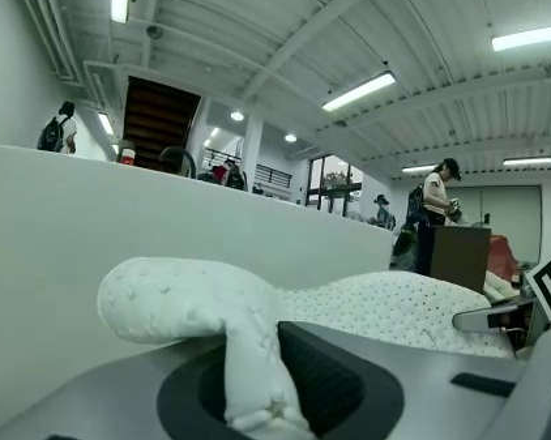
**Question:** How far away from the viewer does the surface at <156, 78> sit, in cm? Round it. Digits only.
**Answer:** 246

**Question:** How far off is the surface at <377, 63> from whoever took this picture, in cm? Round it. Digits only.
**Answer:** 208

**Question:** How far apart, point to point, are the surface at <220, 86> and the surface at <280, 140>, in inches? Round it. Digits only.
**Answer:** 79

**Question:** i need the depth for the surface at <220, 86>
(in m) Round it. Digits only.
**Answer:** 2.92

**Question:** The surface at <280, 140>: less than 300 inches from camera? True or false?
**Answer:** true

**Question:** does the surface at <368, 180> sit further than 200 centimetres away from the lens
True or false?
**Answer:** true

